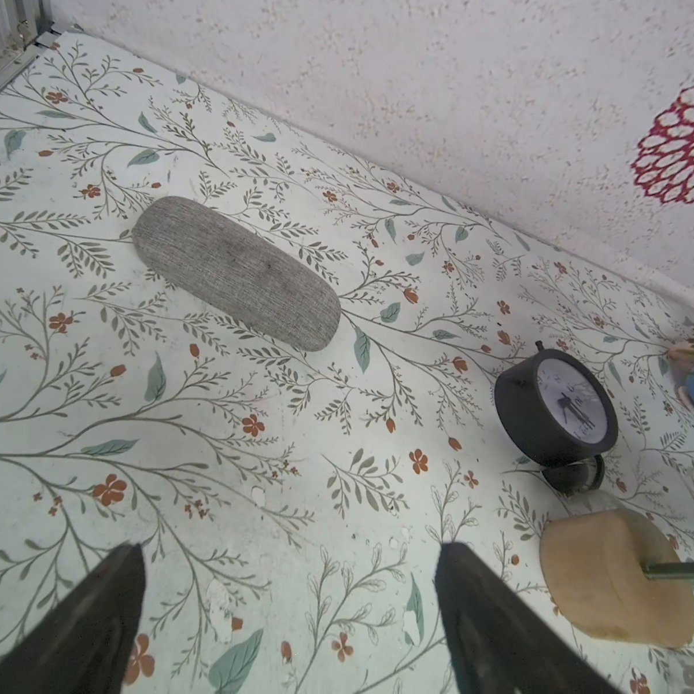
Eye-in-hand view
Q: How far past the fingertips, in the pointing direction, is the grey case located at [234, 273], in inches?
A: 7.7 in.
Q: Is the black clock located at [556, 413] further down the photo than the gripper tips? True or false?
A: False.
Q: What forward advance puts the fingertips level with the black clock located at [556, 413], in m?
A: 0.179 m.
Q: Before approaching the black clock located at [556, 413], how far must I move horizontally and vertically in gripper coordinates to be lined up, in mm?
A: Right 196 mm / down 90 mm.
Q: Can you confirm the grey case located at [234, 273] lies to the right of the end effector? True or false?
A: False.
